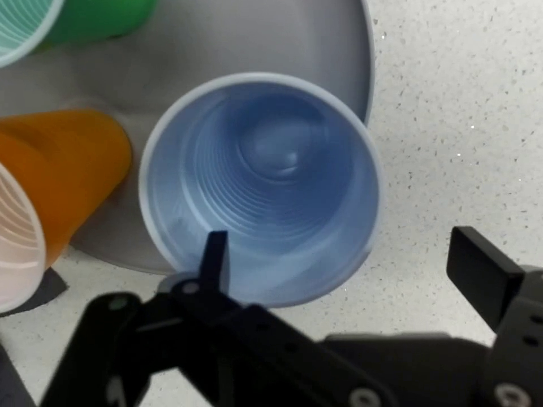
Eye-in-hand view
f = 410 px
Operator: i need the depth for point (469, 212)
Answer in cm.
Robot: About 27.5 cm.
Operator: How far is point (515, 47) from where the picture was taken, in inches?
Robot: About 9.2 in.
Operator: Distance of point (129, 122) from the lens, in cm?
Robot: About 27.1 cm.
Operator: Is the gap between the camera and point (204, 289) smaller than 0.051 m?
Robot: No.
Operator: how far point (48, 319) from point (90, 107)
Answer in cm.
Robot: About 19.4 cm.
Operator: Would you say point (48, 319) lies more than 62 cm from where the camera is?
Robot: No.
